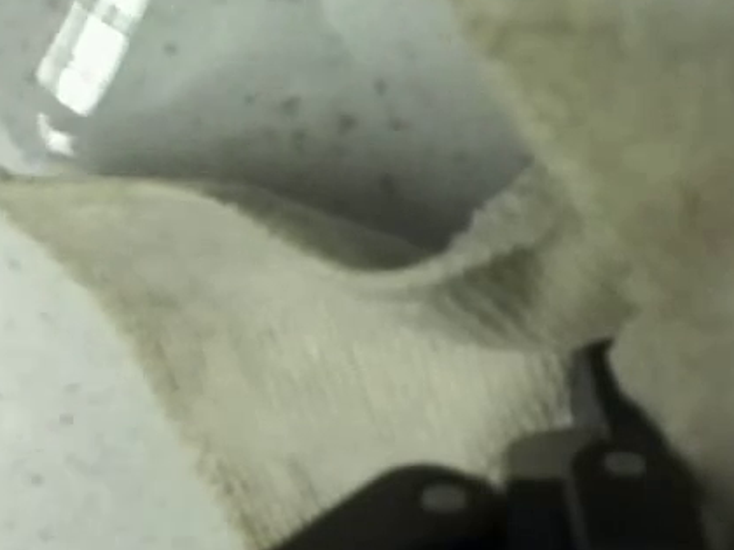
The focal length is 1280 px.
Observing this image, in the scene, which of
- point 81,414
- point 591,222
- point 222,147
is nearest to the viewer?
point 591,222

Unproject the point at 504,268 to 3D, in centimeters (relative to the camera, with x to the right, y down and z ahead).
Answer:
(1.8, -0.1, 16.5)

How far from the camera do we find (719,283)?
14.2cm

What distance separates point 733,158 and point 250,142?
66 mm

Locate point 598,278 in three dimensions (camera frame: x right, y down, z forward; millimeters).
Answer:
(29, 0, 159)

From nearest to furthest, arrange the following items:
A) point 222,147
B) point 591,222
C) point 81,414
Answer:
1. point 591,222
2. point 222,147
3. point 81,414

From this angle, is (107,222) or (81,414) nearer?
(107,222)

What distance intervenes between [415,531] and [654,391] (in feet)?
0.13

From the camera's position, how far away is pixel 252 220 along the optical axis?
0.17 m

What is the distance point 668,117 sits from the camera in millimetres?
144

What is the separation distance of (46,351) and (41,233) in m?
0.02

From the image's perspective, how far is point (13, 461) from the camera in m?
0.21

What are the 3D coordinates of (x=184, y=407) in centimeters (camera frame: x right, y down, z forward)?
(-2.7, 1.9, 19.0)

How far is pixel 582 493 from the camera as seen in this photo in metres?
0.12

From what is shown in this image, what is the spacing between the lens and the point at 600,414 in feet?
0.48

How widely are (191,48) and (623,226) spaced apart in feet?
0.20

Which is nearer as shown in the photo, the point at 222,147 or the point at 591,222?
the point at 591,222

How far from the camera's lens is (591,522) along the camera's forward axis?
0.379 feet

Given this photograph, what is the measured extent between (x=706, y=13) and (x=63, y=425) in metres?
0.12

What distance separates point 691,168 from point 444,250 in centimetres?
3.7

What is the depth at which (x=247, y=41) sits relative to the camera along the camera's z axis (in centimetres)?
16.9

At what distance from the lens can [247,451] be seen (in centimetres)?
19.2

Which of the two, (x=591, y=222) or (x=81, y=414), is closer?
(x=591, y=222)
